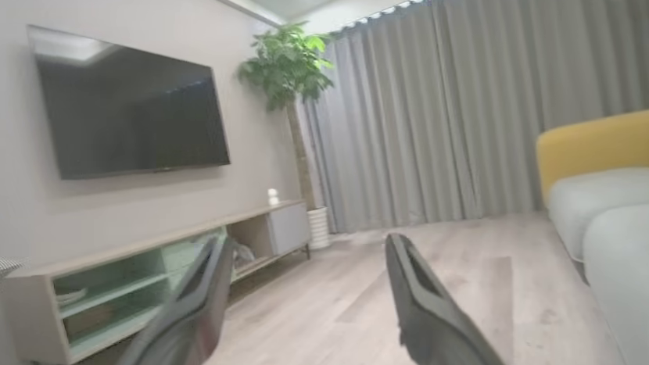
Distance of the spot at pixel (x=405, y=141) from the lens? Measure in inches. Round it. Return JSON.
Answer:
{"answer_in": 147}
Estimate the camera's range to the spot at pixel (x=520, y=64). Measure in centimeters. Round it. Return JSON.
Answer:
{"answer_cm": 329}
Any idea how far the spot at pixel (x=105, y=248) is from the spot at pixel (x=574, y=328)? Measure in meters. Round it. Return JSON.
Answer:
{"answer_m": 2.07}
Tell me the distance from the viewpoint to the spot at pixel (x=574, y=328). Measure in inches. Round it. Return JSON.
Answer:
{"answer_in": 49}
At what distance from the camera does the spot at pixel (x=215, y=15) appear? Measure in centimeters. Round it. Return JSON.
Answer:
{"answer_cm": 303}
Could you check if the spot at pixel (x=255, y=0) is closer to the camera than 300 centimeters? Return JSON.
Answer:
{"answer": false}
